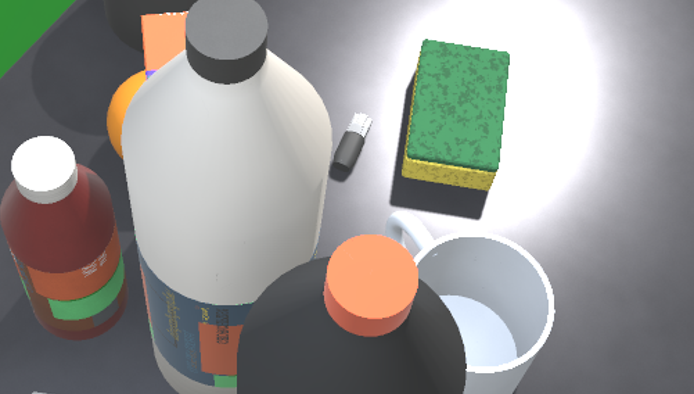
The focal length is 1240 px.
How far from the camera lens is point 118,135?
2.383ft

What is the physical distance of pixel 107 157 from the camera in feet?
2.520

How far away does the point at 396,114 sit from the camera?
2.624 feet

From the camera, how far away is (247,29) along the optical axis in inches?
17.51

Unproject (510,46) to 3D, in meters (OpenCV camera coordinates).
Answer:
(0.108, -0.100, 0.832)

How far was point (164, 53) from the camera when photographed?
578 mm

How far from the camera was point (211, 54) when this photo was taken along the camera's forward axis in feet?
1.439

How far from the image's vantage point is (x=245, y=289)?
549 millimetres

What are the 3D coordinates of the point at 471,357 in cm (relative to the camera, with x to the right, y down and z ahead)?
(7.2, 9.3, 72.2)

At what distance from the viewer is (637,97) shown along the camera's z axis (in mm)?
821

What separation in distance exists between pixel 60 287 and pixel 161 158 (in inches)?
7.35

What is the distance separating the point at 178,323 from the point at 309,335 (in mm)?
185

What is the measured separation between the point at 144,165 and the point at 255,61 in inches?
2.97

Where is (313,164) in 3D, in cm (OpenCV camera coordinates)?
(-1.4, -1.3, 50.2)

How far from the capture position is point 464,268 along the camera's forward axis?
0.705 m
